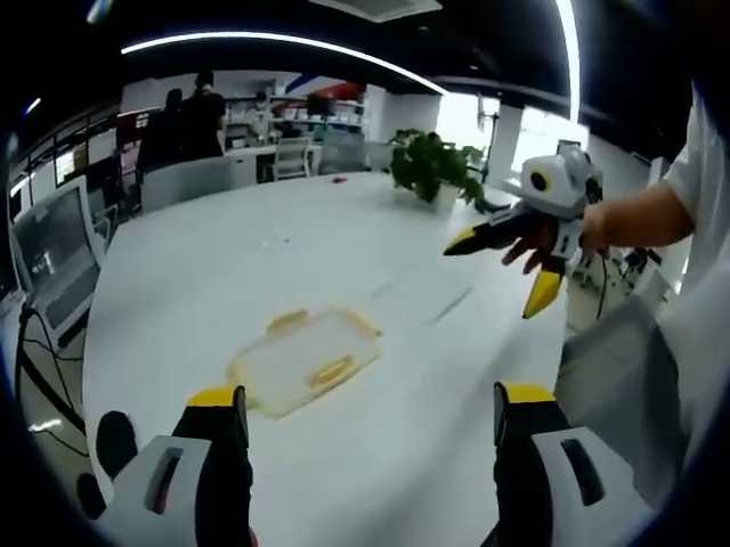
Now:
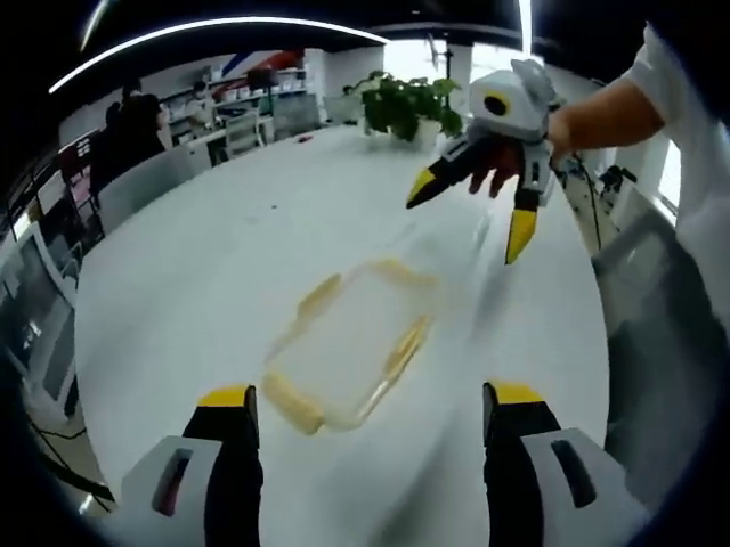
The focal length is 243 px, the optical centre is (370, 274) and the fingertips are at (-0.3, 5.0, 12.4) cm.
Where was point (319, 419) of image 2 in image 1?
[256, 404]
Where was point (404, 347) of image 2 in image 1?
[327, 374]
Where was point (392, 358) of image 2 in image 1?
[314, 379]
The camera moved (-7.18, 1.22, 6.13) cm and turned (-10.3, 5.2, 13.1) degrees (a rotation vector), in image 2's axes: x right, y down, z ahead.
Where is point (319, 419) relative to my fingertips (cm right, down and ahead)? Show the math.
Match in image 1: (256, 404)
Lens distortion: too large to triangulate
Depth by eye ≈ 16.6 cm
Right of the camera ≈ -4.1 cm
Down from the camera ≈ 11.7 cm
From the fingertips = (right, down, depth) − fingertips = (-4.1, 11.7, 16.6) − (-0.3, 5.0, 12.4) = (-3.8, 6.7, 4.2) cm
Between the fingers? no
